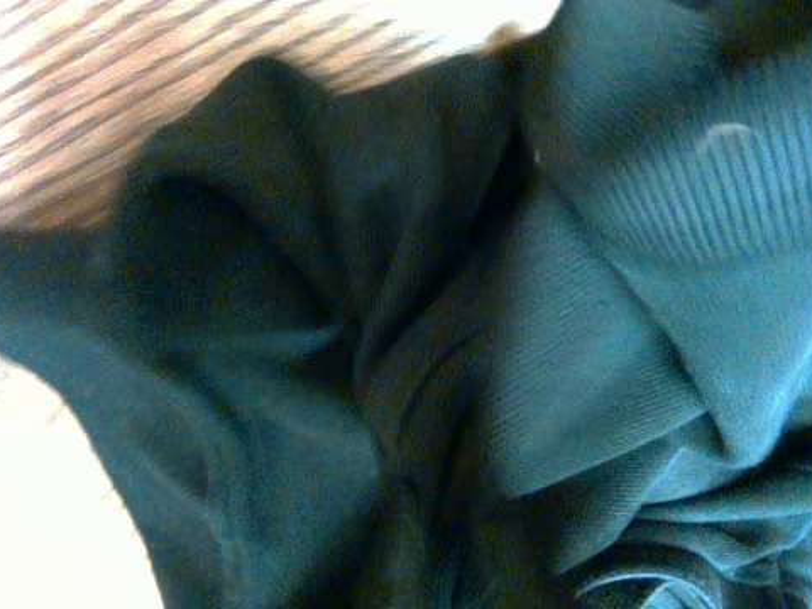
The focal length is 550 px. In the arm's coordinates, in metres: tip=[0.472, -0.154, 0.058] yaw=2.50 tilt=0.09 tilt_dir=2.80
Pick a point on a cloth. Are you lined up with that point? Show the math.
Cloth: pixel (510, 335)
Where the gripper would land: (441, 440)
Gap right in the picture: about 0.013 m
Gap up in the picture: about 0.021 m
Picture right, in the arm's axes = (cos(yaw), sin(yaw)) = (cos(2.50), sin(2.50)) = (-0.801, 0.598)
Picture up, in the arm's axes = (-sin(yaw), cos(yaw)) = (-0.598, -0.801)
Move = gap right * picture right + gap up * picture up = 0.013 * (-0.801, 0.598) + 0.021 * (-0.598, -0.801) = (-0.023, -0.009) m
Goal = tip + move = (0.472, -0.154) + (-0.023, -0.009) = (0.449, -0.163) m
Distance to move = sqrt((-0.023)^2 + (-0.009)^2) = 0.025 m
Lined up (within 0.02 m)? 0.025 >= 0.02, so no
